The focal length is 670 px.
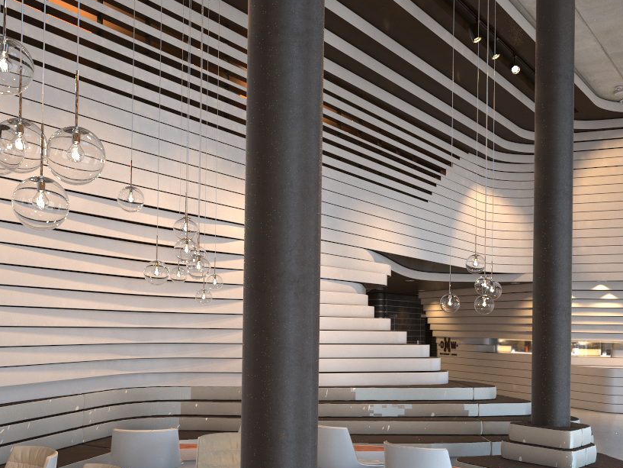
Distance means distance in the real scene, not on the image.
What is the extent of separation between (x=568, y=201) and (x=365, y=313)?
3.60m

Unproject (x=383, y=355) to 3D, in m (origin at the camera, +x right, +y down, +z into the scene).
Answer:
(0.96, 1.62, 8.89)

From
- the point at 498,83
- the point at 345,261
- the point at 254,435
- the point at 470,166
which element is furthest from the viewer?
the point at 470,166

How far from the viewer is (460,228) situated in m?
13.3

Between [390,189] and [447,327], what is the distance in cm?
801

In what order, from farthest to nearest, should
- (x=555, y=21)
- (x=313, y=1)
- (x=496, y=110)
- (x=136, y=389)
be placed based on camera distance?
(x=496, y=110), (x=136, y=389), (x=555, y=21), (x=313, y=1)

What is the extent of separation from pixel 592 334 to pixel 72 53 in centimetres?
1224

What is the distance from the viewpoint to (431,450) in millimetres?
4888

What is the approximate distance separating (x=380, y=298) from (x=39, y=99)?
14698 millimetres

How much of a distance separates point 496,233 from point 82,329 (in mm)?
9956

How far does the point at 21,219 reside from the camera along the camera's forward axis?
207 cm

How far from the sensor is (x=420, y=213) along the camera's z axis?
1198 centimetres

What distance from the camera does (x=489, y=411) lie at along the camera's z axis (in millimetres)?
8329

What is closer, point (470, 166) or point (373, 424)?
point (373, 424)

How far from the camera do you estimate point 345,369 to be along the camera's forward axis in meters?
8.59

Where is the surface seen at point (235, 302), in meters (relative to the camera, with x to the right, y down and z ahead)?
(-0.93, 0.84, 8.15)

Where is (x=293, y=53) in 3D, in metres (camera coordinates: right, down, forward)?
(-0.09, -0.83, 3.26)

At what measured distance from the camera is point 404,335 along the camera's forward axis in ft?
30.7

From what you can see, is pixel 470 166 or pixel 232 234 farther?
pixel 470 166

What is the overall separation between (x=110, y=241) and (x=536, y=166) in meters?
4.39

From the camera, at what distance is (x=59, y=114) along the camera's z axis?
6268 mm

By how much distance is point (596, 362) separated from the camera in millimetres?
14601
